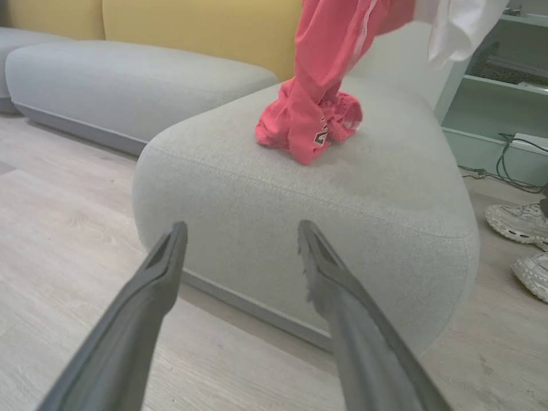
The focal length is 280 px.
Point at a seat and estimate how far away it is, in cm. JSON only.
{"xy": [344, 193], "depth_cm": 39.7}
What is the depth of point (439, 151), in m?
0.518
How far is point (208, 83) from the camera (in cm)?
92.8
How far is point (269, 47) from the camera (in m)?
1.359
